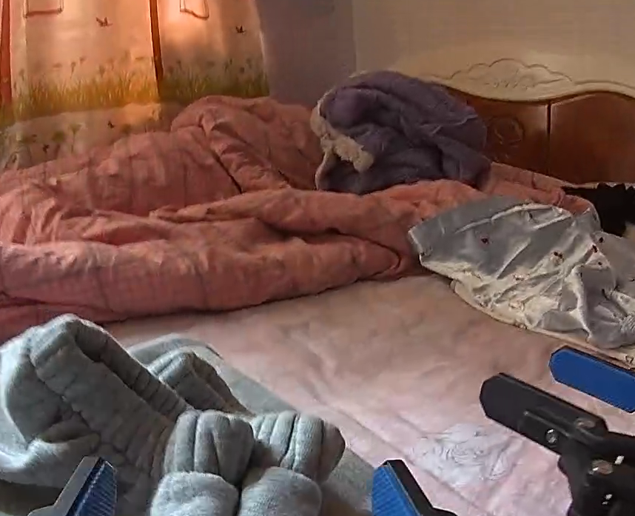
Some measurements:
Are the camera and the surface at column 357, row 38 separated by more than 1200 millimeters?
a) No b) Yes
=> b
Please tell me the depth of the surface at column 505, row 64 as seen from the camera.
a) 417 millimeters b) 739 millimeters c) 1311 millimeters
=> c
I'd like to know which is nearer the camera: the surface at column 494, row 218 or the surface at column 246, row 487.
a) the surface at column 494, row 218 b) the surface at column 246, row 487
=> b
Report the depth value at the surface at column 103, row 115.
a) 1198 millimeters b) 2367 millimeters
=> a
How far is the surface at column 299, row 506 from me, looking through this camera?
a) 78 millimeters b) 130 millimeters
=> b
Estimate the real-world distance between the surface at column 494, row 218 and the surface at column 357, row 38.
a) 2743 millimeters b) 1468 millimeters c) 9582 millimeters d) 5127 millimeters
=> b
